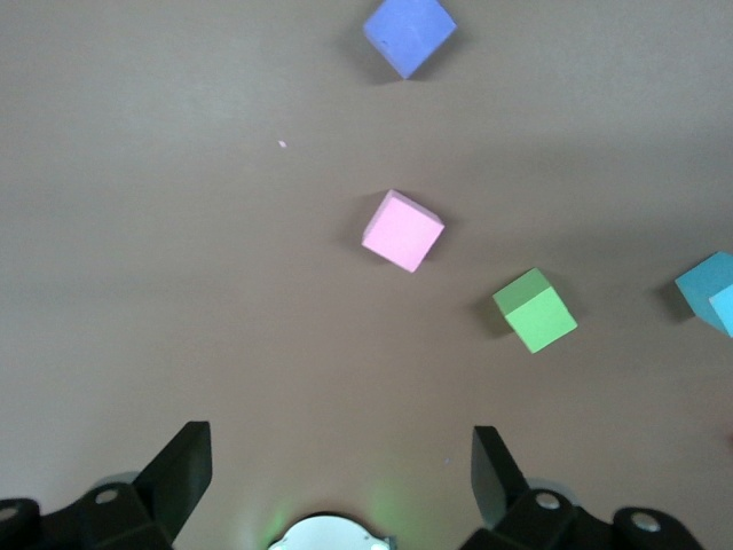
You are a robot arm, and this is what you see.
lens-to-pink block at 403,229 distance: 460 mm.
lens-to-green block at 530,304 distance: 488 mm.
lens-to-light blue block at 406,29 distance: 396 mm.
